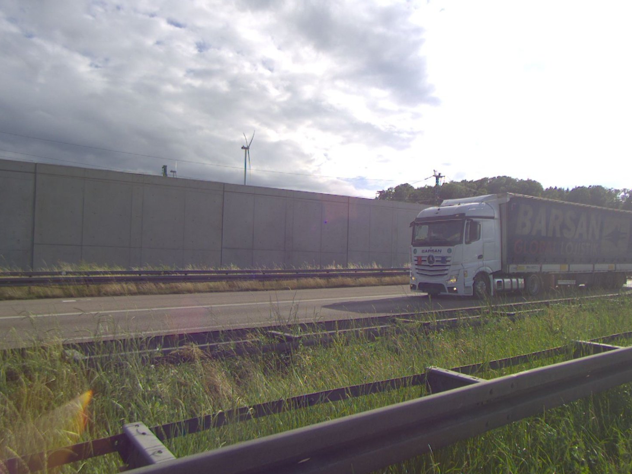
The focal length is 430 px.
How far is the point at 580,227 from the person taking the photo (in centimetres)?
2144

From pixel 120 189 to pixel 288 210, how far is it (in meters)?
10.9

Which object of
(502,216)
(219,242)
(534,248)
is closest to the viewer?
(502,216)

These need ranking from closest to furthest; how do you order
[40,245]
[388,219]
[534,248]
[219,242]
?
[534,248] < [40,245] < [219,242] < [388,219]

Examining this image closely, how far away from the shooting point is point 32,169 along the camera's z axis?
19941mm

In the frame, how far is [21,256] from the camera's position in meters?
19.6

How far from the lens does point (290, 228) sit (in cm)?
2885

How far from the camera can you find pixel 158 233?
23.6 meters

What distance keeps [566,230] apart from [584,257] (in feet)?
6.93

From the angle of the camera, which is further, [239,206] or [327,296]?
[239,206]

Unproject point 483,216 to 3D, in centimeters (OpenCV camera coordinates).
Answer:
(648, -77, 1710)

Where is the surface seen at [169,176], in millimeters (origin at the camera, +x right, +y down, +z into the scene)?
(-8425, -3349, 24010)

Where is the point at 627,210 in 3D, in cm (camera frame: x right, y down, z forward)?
(1704, -136, 2479)

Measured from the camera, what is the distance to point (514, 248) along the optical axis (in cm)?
1802

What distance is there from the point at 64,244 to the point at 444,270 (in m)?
18.3

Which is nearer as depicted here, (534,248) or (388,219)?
(534,248)

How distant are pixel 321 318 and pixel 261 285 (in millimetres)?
10349

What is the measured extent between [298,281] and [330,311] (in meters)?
10.2

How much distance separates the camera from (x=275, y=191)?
2825 cm

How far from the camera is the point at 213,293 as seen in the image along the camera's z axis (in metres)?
16.0

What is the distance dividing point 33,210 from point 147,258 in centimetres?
593

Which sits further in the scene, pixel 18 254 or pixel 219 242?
pixel 219 242

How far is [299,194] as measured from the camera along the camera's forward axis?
1156 inches
